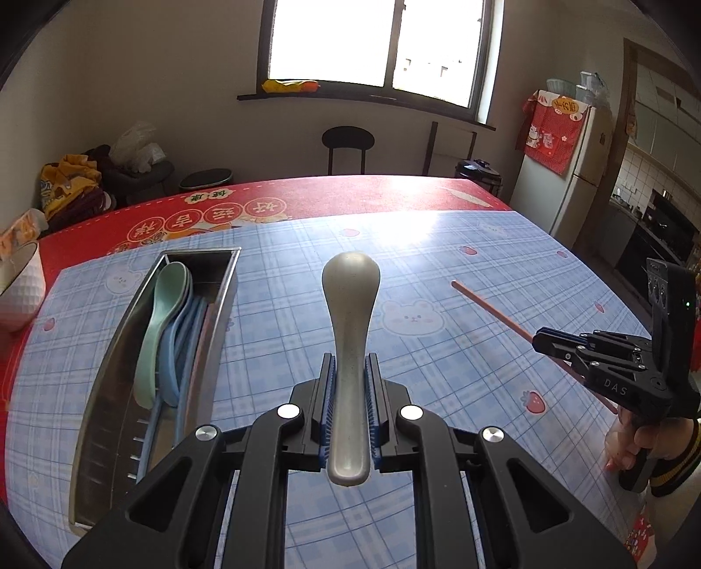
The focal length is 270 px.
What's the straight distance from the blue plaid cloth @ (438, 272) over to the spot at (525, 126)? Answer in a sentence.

A straight line from the blue plaid cloth @ (438, 272) to the spot at (525, 126) would be 1.89 meters long.

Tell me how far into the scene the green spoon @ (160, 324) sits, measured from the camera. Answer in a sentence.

Looking through the camera, the green spoon @ (160, 324) is about 0.19 meters away.

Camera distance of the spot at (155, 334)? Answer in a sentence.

The picture puts the spot at (155, 334) at a depth of 0.18 meters.

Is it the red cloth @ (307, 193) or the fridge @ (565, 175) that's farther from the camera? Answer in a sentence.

When the red cloth @ (307, 193) and the fridge @ (565, 175) are compared by camera distance, the farther is the fridge.

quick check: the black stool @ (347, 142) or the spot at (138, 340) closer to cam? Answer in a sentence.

Of the black stool @ (347, 142) and the spot at (138, 340), nearest the camera position is the spot at (138, 340).

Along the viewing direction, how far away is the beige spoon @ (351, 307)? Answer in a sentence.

The beige spoon @ (351, 307) is at a depth of 0.14 meters.

